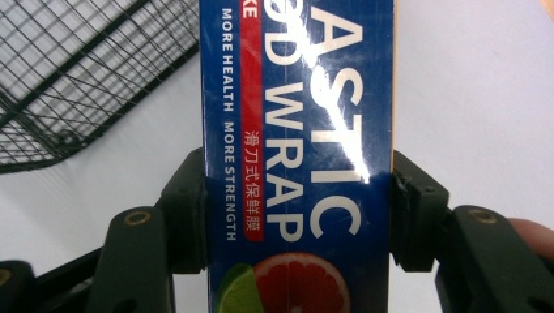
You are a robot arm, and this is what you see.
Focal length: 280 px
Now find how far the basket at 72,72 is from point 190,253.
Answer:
22.2 centimeters
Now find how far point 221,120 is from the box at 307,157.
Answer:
2.2 centimeters
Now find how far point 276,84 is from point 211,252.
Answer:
4.4 centimeters
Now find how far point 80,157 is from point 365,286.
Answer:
23.4 centimeters
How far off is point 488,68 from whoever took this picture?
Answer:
26.4 centimeters
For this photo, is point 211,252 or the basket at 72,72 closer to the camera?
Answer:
point 211,252
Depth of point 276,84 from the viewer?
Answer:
6.5 centimeters
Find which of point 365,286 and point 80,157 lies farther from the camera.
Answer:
point 80,157
